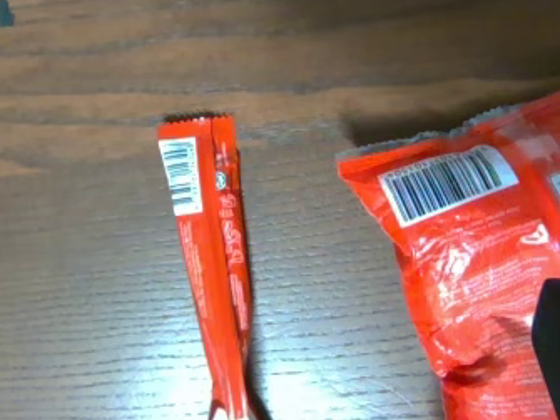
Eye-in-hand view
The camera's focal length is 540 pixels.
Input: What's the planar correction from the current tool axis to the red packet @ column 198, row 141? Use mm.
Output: 22 mm left and 27 mm down
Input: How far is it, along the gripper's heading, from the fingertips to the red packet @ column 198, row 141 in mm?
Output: roughly 141 mm
